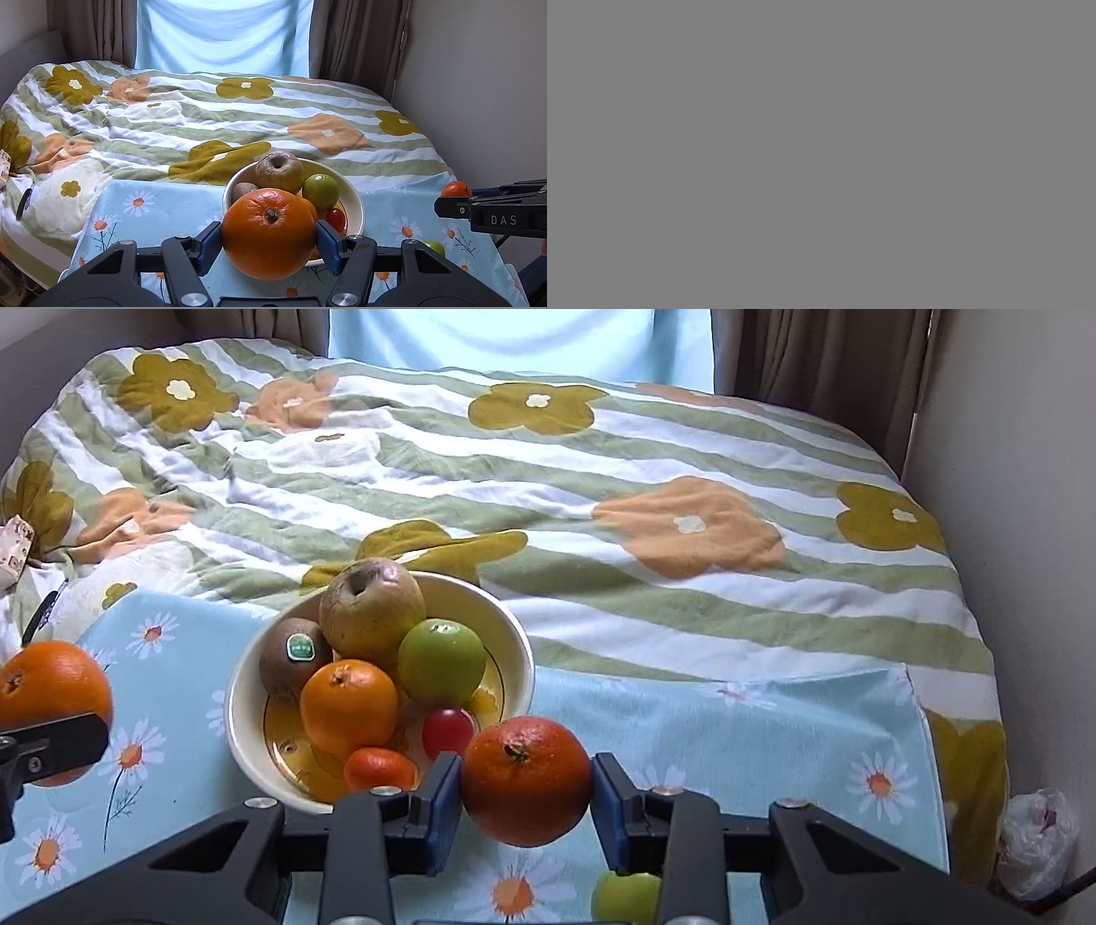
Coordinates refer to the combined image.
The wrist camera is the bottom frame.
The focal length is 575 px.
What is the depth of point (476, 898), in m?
0.28
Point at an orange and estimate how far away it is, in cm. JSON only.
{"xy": [349, 707], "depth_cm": 30.6}
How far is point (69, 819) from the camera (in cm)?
29.1
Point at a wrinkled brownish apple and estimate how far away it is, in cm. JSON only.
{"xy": [373, 611], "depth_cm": 34.5}
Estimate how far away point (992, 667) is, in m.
0.55
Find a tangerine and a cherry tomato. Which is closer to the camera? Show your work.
Tangerine: at (525, 780), depth ~ 12.3 cm
Cherry tomato: at (450, 731), depth ~ 31.8 cm
Depths: 12.3 < 31.8
Answer: tangerine
